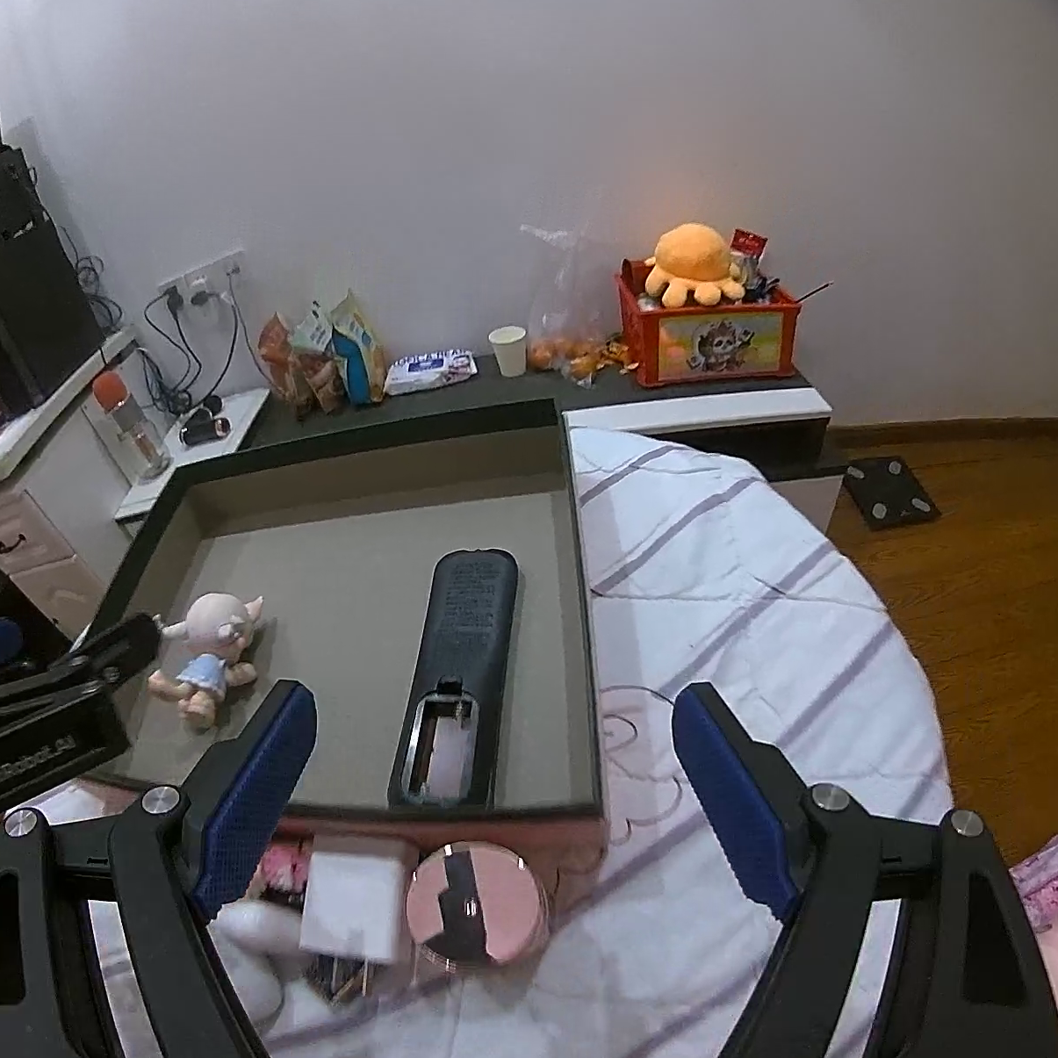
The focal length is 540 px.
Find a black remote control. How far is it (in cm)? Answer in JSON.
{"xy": [445, 765], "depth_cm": 20.7}
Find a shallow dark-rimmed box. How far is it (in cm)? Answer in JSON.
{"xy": [337, 527], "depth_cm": 33.4}
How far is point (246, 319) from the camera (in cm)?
101.5
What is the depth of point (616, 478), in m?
0.32
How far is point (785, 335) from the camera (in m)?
0.81
